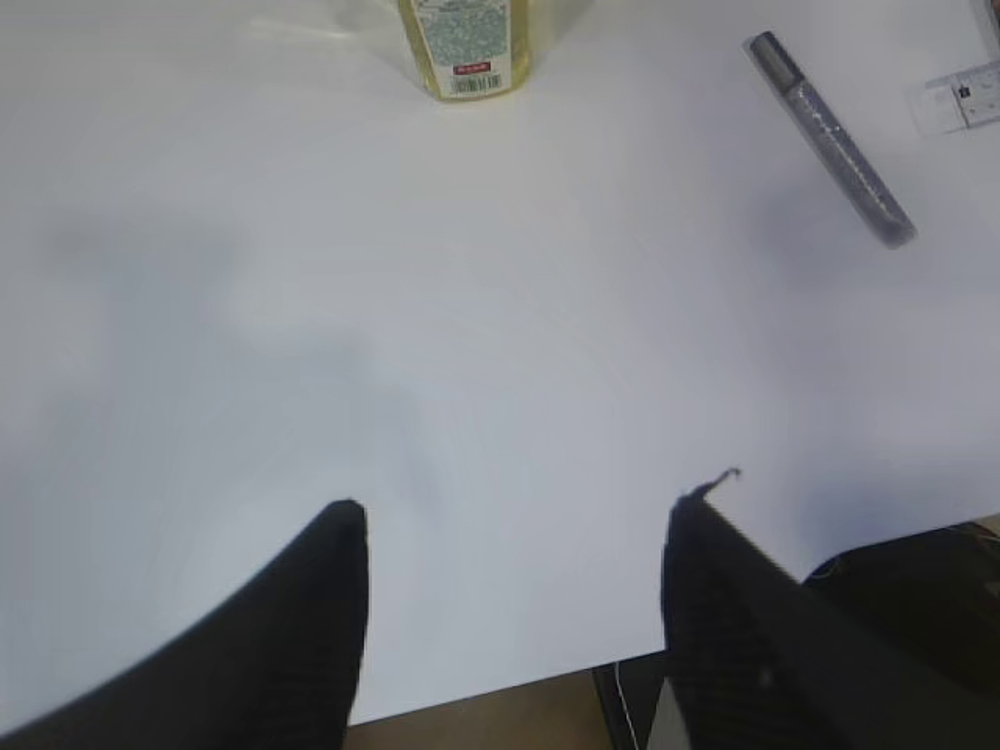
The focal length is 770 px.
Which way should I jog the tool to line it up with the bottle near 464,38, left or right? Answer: Confirmed: left.
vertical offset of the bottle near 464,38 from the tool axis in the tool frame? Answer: The gripper should go 0.079 m up.
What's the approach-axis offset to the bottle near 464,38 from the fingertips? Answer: 0.272 m along the approach axis.
